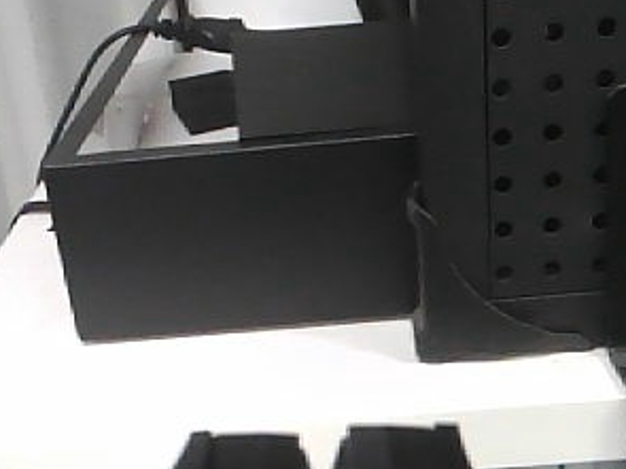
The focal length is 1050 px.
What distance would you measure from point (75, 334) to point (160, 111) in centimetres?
19.3

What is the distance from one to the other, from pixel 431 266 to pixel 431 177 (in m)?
0.03

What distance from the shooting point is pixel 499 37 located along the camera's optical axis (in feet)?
1.06

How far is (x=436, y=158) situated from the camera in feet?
1.11

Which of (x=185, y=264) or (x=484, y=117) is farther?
(x=185, y=264)

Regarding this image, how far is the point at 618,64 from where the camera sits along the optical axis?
1.065 ft

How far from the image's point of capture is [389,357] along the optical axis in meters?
0.38

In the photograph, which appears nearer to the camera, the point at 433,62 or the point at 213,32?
the point at 433,62

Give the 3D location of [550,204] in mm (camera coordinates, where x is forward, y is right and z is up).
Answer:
(343, 78, 10)

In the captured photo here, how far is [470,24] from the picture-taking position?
0.32 metres

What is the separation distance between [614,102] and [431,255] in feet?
0.25

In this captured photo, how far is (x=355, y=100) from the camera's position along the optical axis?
1.239 feet

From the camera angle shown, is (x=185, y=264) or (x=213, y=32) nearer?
(x=185, y=264)

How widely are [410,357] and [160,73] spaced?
0.896 ft

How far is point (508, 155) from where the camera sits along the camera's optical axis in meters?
0.34

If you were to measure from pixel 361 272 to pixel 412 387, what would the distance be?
5.2 centimetres

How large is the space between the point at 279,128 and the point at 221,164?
0.082 ft

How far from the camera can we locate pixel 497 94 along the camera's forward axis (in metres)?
0.33

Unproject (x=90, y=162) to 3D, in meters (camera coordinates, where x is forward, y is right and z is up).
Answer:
(0.373, -0.079, 0.026)

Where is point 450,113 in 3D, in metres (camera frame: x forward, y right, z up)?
(0.331, 0.044, 0.039)

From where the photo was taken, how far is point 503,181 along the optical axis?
1.123ft

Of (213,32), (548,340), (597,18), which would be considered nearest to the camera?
(597,18)

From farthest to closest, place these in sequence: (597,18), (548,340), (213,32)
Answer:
(213,32) > (548,340) > (597,18)
